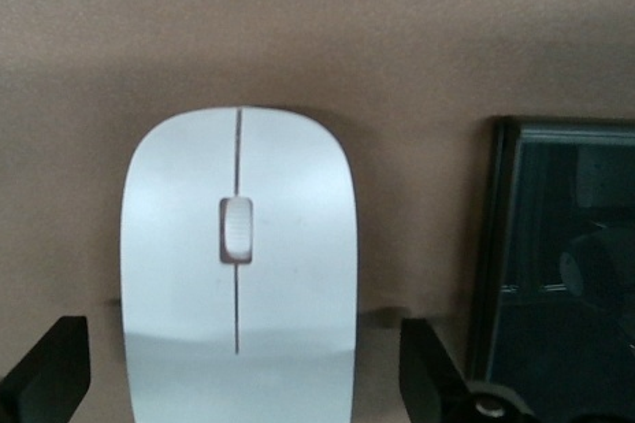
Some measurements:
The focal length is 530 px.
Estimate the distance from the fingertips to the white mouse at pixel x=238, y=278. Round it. 5 cm
